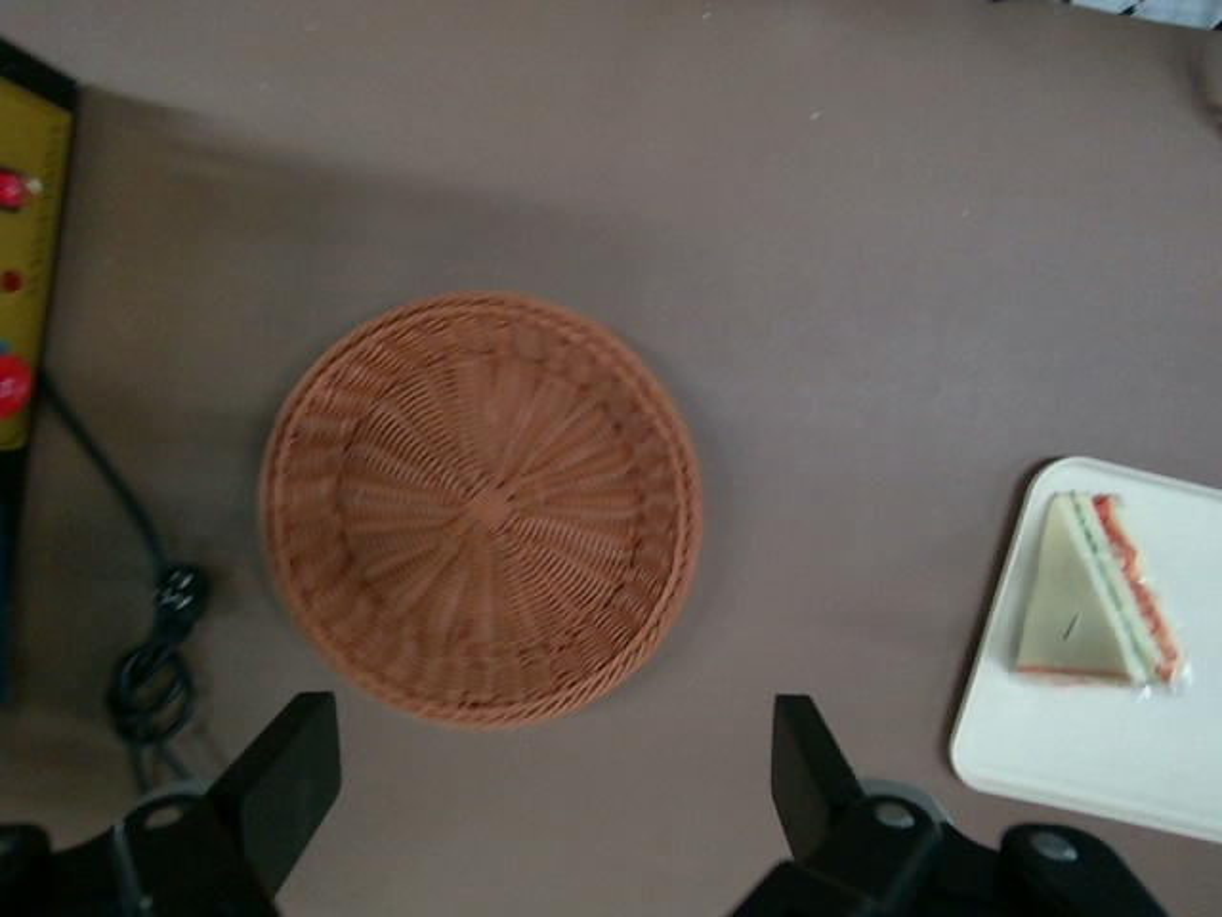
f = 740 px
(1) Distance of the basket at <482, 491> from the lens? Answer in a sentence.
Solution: From the viewpoint of this photo, the basket at <482, 491> is 53.2 centimetres away.
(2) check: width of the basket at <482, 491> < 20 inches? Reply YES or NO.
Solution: YES.
